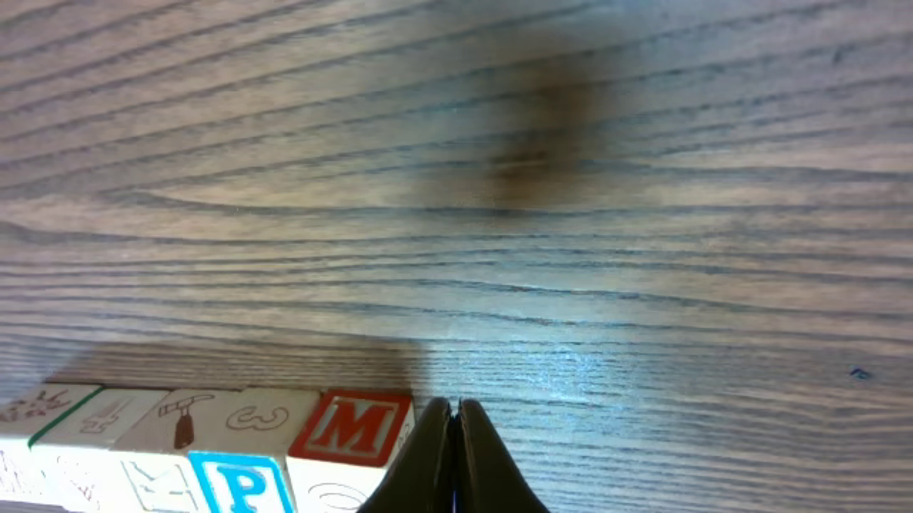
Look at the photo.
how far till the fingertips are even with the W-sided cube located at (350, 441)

27 millimetres

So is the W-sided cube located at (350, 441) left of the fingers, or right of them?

left

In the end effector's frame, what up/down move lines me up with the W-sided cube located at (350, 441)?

down: 34 millimetres

